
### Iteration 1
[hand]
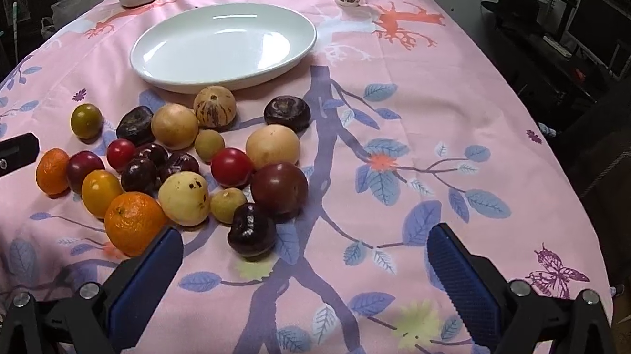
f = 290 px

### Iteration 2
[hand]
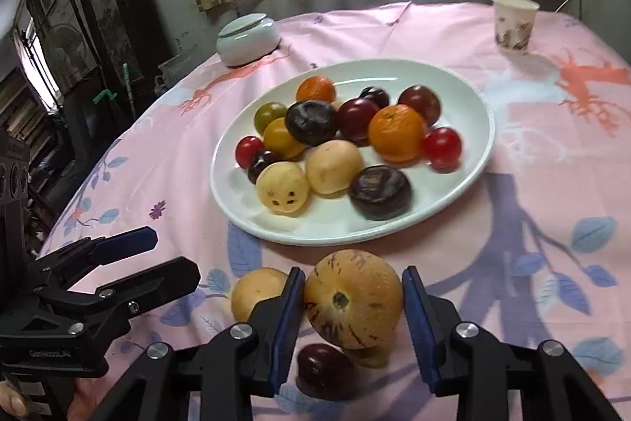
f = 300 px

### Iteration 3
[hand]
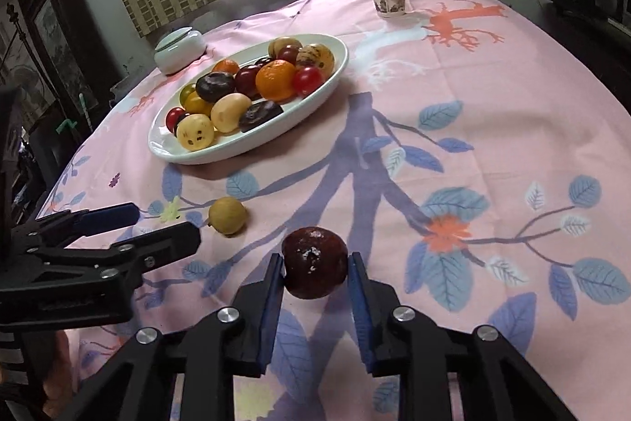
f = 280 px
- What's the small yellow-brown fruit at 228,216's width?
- Approximately 0.028 meters.
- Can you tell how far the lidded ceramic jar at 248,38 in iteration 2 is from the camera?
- Approximately 0.491 meters.
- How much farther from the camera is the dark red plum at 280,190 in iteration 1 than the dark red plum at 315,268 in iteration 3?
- 0.080 meters.
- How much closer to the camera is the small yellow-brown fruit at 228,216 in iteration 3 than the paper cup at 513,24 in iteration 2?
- 0.135 meters.
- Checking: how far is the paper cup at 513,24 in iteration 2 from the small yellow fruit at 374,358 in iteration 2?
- Approximately 0.434 meters.
